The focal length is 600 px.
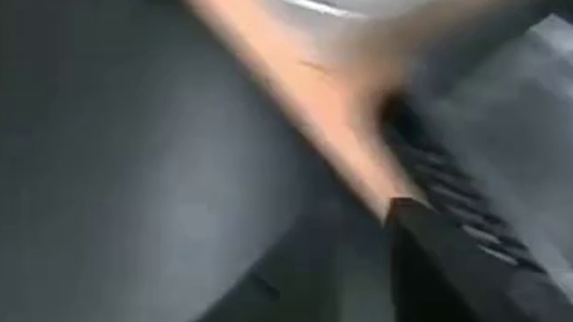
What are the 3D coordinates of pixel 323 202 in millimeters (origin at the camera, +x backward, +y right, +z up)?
(-381, 24, -26)

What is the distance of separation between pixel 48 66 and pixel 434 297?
38.0cm

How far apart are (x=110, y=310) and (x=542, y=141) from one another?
0.29 meters

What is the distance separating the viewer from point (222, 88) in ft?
1.30

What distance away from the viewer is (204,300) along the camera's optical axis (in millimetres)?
374

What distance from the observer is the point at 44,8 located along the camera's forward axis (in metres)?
0.41

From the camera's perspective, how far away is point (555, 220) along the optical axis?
372 millimetres

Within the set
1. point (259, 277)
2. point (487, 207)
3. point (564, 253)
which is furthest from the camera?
point (564, 253)

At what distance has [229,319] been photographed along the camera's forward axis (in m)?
0.07

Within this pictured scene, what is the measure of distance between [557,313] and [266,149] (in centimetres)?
32.8

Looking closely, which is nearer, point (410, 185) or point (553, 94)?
point (410, 185)

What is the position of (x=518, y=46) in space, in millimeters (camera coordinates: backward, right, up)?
(-388, 155, 76)

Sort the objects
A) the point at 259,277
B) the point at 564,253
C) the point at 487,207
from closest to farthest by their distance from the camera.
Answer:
the point at 259,277, the point at 487,207, the point at 564,253

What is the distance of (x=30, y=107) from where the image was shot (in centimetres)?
40.0

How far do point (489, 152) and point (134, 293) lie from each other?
240 millimetres

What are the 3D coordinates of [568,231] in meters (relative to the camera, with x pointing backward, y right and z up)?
(-0.371, 0.178, -0.044)

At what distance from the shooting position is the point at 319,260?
0.08m

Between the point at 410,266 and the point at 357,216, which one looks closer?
the point at 410,266

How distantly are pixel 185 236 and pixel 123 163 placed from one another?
0.06 meters

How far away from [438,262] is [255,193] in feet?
1.01

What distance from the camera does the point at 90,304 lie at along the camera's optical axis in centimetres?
37.7

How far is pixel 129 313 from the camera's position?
14.77 inches

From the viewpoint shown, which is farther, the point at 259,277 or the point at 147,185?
the point at 147,185
